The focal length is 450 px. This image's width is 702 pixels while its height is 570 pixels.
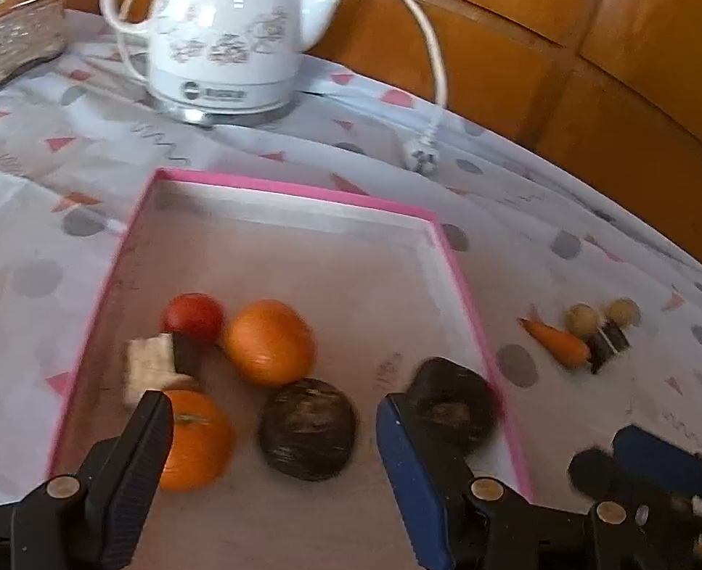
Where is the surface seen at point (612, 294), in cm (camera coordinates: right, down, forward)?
(25.9, 1.0, 38.5)

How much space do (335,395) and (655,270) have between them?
0.480 metres

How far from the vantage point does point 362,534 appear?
164 millimetres

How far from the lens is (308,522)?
16.1cm

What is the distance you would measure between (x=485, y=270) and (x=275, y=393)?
20.5 centimetres

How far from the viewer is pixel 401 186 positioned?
1.154ft

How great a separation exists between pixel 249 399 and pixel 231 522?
58mm

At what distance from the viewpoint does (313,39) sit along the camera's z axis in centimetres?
37.7

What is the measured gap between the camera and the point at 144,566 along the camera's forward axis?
0.126 metres

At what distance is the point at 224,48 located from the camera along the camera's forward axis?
31.9cm

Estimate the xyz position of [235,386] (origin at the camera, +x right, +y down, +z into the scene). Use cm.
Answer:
(-5.1, 4.6, 19.3)

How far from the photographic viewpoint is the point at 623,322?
34.9 centimetres

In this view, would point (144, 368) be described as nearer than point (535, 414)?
Yes

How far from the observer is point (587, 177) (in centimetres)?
50.2

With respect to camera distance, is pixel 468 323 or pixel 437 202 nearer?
pixel 468 323

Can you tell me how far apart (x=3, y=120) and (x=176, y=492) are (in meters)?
0.370

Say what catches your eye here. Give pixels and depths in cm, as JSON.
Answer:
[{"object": "small red fruit", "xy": [194, 317], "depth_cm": 18.5}, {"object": "orange", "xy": [197, 448], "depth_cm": 13.8}, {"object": "white kettle", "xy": [226, 31], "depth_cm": 31.1}]
